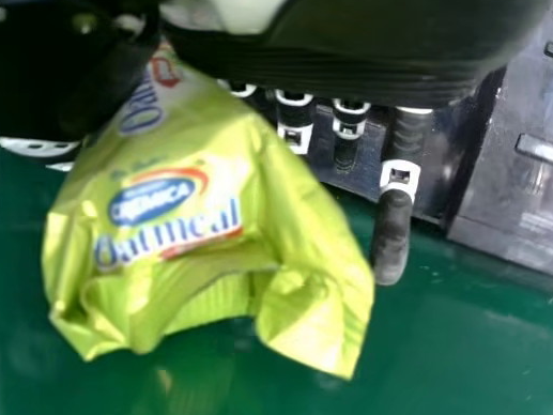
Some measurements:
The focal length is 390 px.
I want to know how far the spot at pixel (466,398) is from the camera. -> Around 9.3 cm
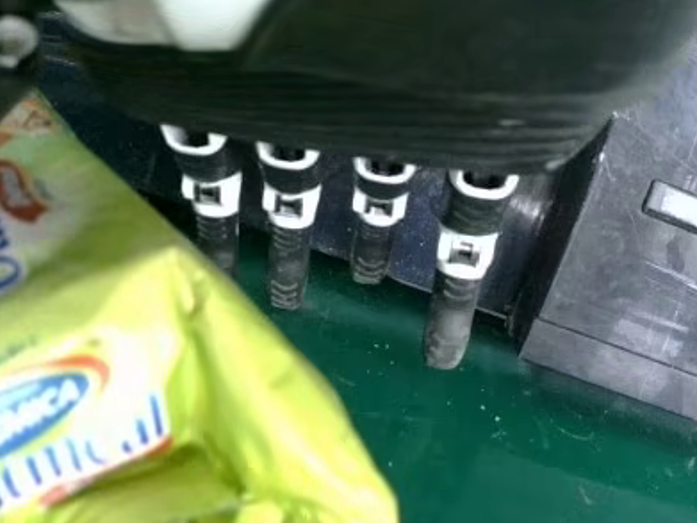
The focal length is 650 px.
I want to know how far the spot at pixel (487,445) is from the camera. -> Around 15.4 cm
